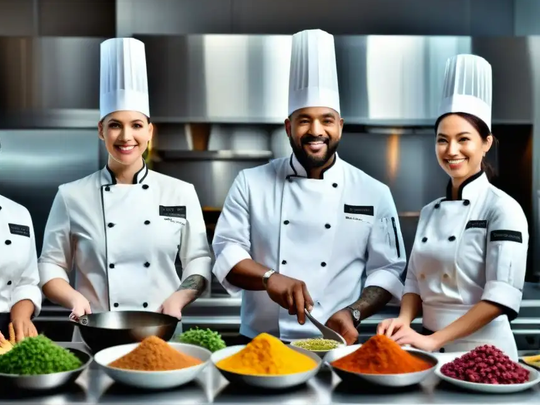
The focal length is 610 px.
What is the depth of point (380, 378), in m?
1.383
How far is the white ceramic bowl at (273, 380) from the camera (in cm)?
137.2
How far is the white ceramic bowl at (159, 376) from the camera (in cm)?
137.1
